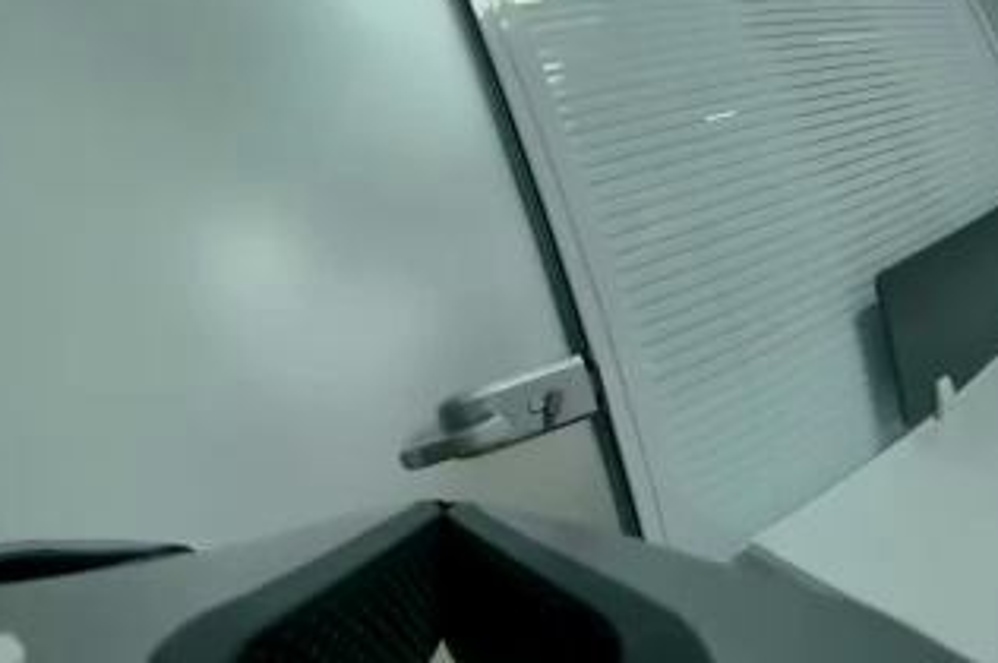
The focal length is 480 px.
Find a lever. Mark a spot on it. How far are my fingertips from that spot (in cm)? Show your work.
Where the fingertips would meet: at (415, 498), depth ≈ 10.7 cm
Lever: at (506, 412), depth ≈ 50.1 cm
Ahead = object depth - fingertip depth = 50.1 - 10.7 = 39.4 cm
Right of the fingertips ≈ 7.3 cm
Down from the fingertips ≈ 9.6 cm
Straight-line distance = sqrt(ahead^2 + right^2 + down^2) = sqrt(39.4^2 + 7.3^2 + 9.6^2) = 41.2 cm
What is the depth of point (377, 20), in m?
0.561
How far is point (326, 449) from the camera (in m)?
0.495
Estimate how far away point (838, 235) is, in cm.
57.2
